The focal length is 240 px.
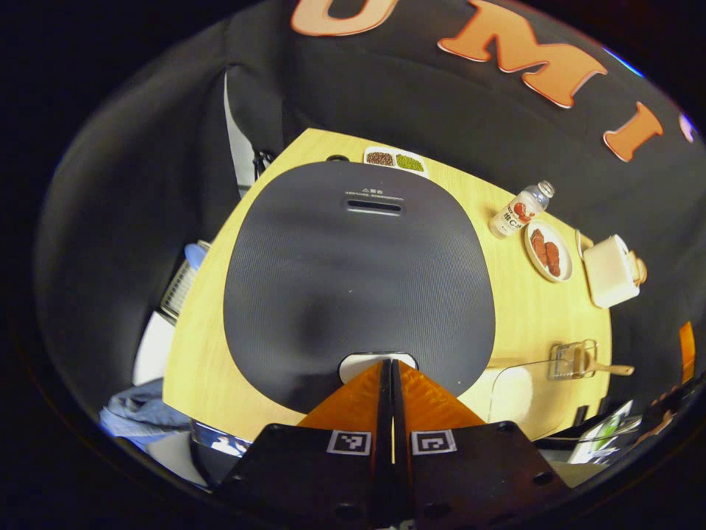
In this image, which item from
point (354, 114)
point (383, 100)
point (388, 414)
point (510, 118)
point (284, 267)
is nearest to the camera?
point (388, 414)

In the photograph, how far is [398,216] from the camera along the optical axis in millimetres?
206

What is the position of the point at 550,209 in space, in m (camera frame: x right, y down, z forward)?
(0.638, -0.214, 0.549)

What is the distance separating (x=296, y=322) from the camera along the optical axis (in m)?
0.154

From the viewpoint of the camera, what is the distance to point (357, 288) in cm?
17.0

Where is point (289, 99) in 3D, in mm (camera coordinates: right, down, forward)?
(-231, -602, 562)

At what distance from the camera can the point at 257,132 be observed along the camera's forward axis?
741mm

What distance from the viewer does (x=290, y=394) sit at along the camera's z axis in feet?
0.435

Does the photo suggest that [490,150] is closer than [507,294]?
No

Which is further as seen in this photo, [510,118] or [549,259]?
[549,259]

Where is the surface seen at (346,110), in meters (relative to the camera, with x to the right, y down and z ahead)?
(-0.036, -0.504, 0.544)

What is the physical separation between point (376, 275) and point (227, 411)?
0.340 metres

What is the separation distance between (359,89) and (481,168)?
0.432 meters

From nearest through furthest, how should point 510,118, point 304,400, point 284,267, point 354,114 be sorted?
point 304,400
point 284,267
point 510,118
point 354,114

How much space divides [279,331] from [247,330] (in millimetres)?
24

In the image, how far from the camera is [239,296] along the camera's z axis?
0.156 meters

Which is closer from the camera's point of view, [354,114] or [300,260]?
[300,260]

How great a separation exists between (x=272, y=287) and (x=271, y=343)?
0.147 ft

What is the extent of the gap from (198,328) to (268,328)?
263mm

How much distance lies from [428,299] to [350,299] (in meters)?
0.061

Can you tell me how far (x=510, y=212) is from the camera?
1.370ft

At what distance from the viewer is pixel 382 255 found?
185 mm

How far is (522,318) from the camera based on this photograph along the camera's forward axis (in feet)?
1.313
